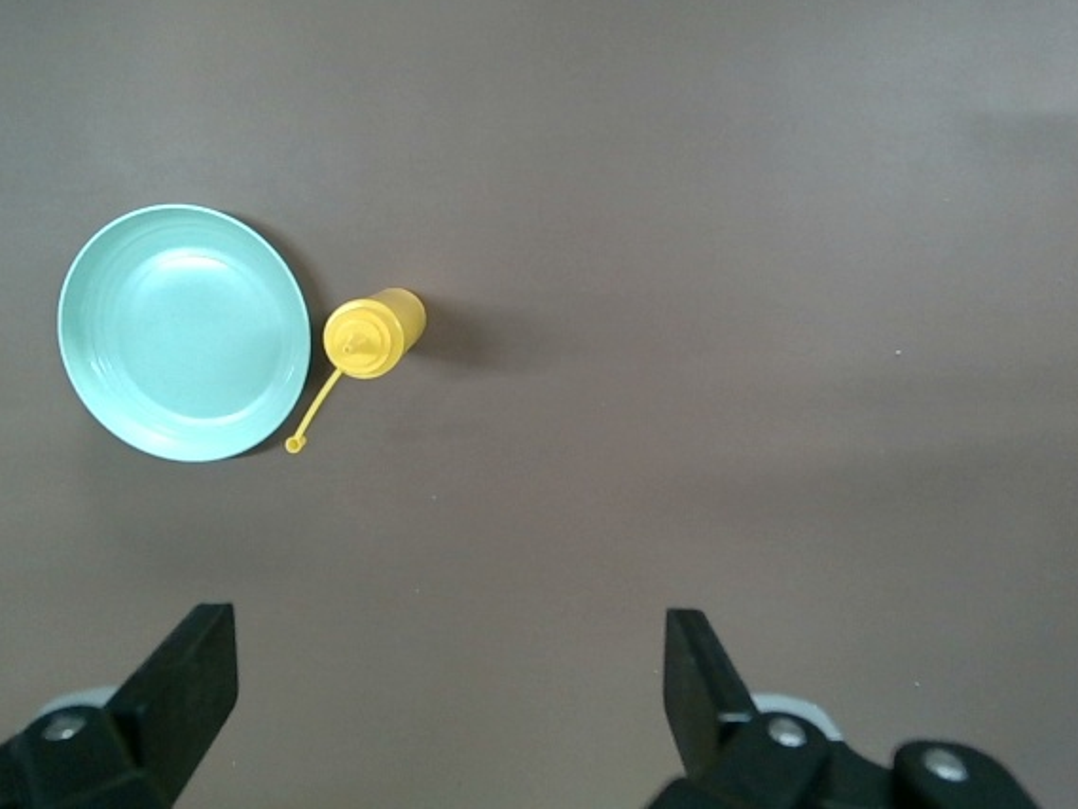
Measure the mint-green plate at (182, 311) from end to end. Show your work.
Actual size: about 19.7 cm
Opposite edges: (184, 205), (184, 459)
Size in the image = 459 - 205 = 254 px
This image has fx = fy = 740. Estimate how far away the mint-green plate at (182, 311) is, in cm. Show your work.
Distance = focal length * actual size / size in the image = 740 * 19.7 / 254 = 57.4 cm
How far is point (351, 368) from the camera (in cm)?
43.1
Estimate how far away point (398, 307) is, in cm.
47.4
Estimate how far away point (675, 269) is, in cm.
55.9
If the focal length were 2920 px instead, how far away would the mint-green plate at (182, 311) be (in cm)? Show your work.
Distance = focal length * actual size / size in the image = 2920 * 19.7 / 254 = 226.5 cm
